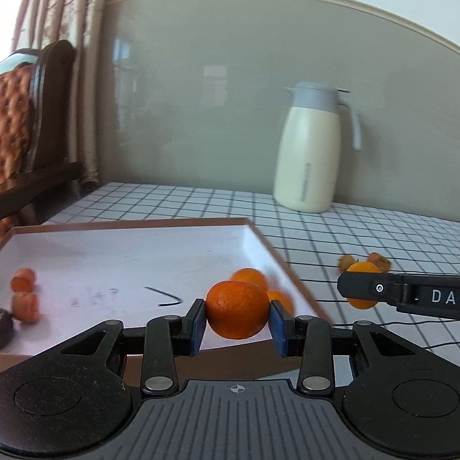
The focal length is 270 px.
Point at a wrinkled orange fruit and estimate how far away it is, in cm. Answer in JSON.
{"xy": [237, 306], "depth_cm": 13.4}
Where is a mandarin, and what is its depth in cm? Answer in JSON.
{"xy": [249, 274], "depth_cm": 26.4}
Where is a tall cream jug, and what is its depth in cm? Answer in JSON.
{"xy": [309, 156], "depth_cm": 50.3}
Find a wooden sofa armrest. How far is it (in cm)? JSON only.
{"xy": [27, 188], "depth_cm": 39.4}
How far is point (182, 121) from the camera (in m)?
0.617
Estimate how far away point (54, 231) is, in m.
0.290
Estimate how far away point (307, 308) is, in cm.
22.0
